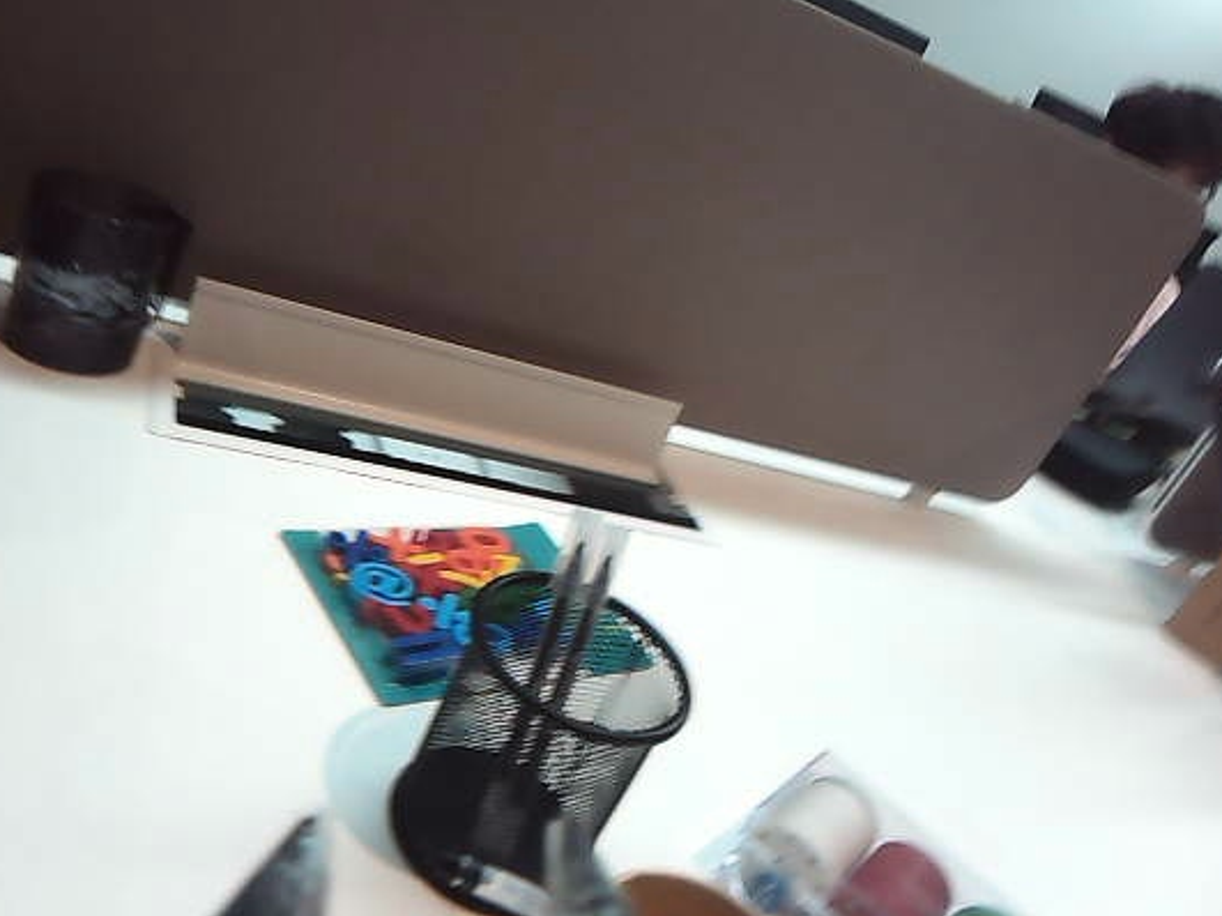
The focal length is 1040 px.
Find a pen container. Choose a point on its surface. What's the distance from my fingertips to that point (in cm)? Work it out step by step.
Where the fingertips would meet: at (437, 861), depth ≈ 9.5 cm
Pen container: at (548, 721), depth ≈ 35.2 cm
Forward = object depth − fingertip depth = 35.2 − 9.5 = 25.7 cm
Right of the fingertips ≈ 1.2 cm
Down from the fingertips ≈ 5.6 cm
Distance = √(forward² + right² + down²) = √(25.7² + 1.2² + 5.6²) = 26.3 cm
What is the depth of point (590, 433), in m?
0.792
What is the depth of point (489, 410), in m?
0.758
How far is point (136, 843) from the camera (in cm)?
35.9
